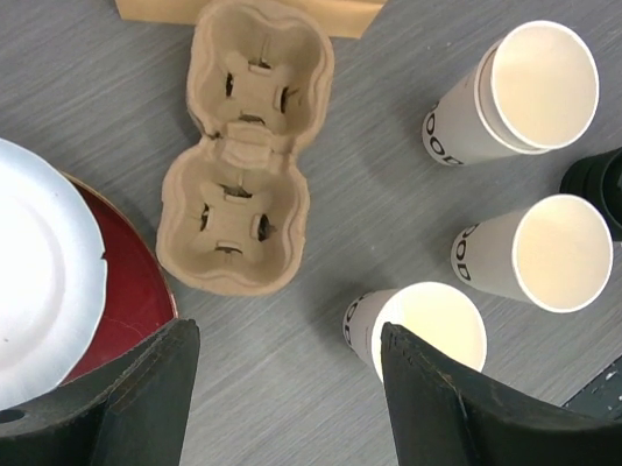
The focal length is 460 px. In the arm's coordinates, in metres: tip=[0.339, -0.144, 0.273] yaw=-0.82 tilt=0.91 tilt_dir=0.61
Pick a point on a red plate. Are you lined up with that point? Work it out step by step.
Red plate: pixel (140, 304)
Where the gripper would land if lowered straight down: (236, 300)
Offset right in the image ≈ -0.081 m
Offset up in the image ≈ -0.003 m
Image right, in the arm's axes = (cos(yaw), sin(yaw)) = (cos(-0.82), sin(-0.82)) = (0.682, -0.731)
Image up, in the arm's axes = (-sin(yaw), cos(yaw)) = (0.731, 0.682)
Move = offset right * image right + offset up * image up = -0.081 * (0.682, -0.731) + (-0.003) * (0.731, 0.682) = (-0.057, 0.057) m
New position = tip + move = (0.339, -0.144) + (-0.057, 0.057) = (0.282, -0.087) m
Length of the move = sqrt((-0.057)^2 + 0.057^2) = 0.081 m
Lined up (within 0.02 m)? 0.081 >= 0.02, so no
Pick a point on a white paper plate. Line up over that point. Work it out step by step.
White paper plate: pixel (15, 270)
Where the gripper would land if lowered straight down: (236, 300)
Offset right in the image ≈ -0.171 m
Offset up in the image ≈ 0.024 m
Image right, in the arm's axes = (cos(yaw), sin(yaw)) = (cos(-0.82), sin(-0.82)) = (0.682, -0.731)
Image up, in the arm's axes = (-sin(yaw), cos(yaw)) = (0.731, 0.682)
Move = offset right * image right + offset up * image up = -0.171 * (0.682, -0.731) + 0.024 * (0.731, 0.682) = (-0.099, 0.141) m
New position = tip + move = (0.339, -0.144) + (-0.099, 0.141) = (0.240, -0.003) m
Length of the move = sqrt((-0.099)^2 + 0.141^2) = 0.172 m
Lined up to begin with (within 0.02 m)? 0.172 >= 0.02, so no
